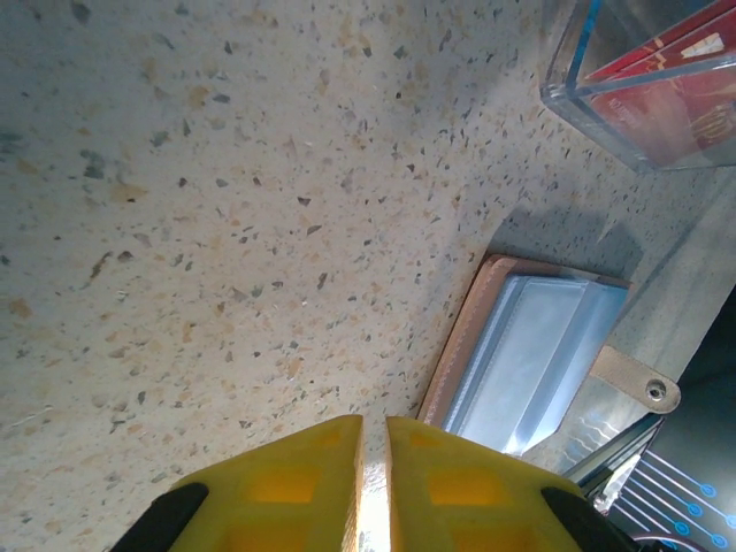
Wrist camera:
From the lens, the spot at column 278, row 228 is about 9.5 centimeters away.
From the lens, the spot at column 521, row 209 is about 15.3 centimeters away.
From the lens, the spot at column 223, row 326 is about 9.6 centimeters away.
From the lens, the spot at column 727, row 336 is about 61.7 centimeters away.
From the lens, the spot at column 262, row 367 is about 10.9 centimeters away.
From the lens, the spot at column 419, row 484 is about 6.3 centimeters away.
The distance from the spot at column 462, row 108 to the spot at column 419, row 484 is 9.0 centimeters.
